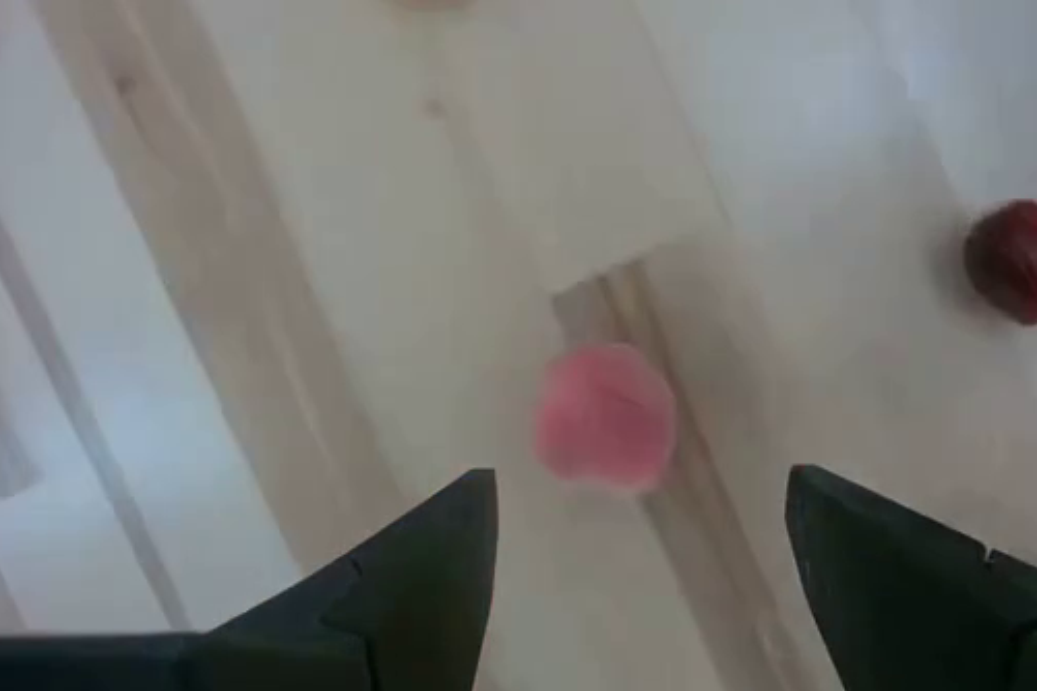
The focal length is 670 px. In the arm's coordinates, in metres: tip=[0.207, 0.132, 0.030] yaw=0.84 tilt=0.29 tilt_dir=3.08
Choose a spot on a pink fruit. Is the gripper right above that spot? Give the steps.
Pink fruit: at (605, 414)
Spot straight below the gripper: (657, 447)
Error right in the image ≈ -0.010 m
Error up in the image ≈ 0.007 m
Image right, in the arm's axes = (cos(yaw), sin(yaw)) = (cos(0.84), sin(0.84)) = (0.667, 0.745)
Image up, in the arm's axes = (-sin(yaw), cos(yaw)) = (-0.745, 0.667)
Move = error right × image right + error up × image up = -0.010 × (0.667, 0.745) + 0.007 × (-0.745, 0.667) = (-0.012, -0.003) m
Target = tip + move = (0.207, 0.132) + (-0.012, -0.003) = (0.195, 0.129) m
Distance to move = √((-0.012)² + (-0.003)²) = 0.012 m
Lined up (within 0.02 m)? 0.012 < 0.02, so yes
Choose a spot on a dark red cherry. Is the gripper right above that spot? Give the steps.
Dark red cherry: at (1027, 261)
Spot straight below the gripper: (657, 447)
Error right in the image ≈ 0.067 m
Error up in the image ≈ 0.038 m
Image right, in the arm's axes = (cos(yaw), sin(yaw)) = (cos(0.84), sin(0.84)) = (0.667, 0.745)
Image up, in the arm's axes = (-sin(yaw), cos(yaw)) = (-0.745, 0.667)
Move = error right × image right + error up × image up = 0.067 × (0.667, 0.745) + 0.038 × (-0.745, 0.667) = (0.016, 0.075) m
Target = tip + move = (0.207, 0.132) + (0.016, 0.075) = (0.223, 0.207) m
Distance to move = √(0.016² + 0.075²) = 0.077 m
Lined up (within 0.02 m)? 0.077 ≥ 0.02, so no
